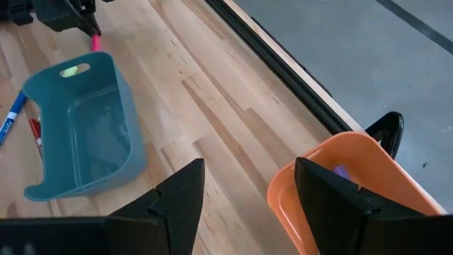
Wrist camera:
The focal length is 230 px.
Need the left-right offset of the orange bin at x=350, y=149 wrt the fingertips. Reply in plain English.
Laterally, the orange bin at x=350, y=149 lies away from the gripper tips by 140 millimetres right.

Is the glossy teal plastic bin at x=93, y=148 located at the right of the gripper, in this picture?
no

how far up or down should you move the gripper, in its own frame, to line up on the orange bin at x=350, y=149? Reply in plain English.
For the arm to point straight at the orange bin at x=350, y=149, its up/down shift in the end effector's frame is 72 millimetres down.

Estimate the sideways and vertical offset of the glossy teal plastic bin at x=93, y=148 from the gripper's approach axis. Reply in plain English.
In the gripper's own frame, pointing the fingers straight at the glossy teal plastic bin at x=93, y=148 calls for a shift of 241 millimetres left and 110 millimetres down.

